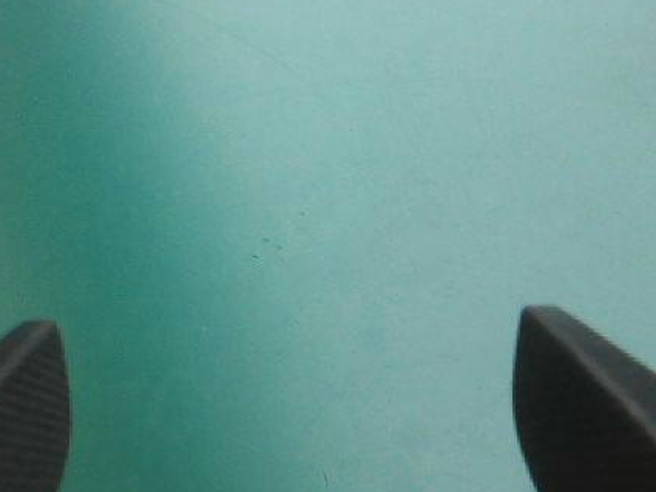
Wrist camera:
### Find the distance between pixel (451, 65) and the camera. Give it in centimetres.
54.9

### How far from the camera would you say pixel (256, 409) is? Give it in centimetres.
44.3

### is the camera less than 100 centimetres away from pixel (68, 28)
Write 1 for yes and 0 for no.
1

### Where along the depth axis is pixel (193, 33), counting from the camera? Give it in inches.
22.8

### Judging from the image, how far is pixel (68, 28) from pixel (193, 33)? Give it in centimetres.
10.4

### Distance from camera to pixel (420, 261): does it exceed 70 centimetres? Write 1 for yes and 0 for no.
0

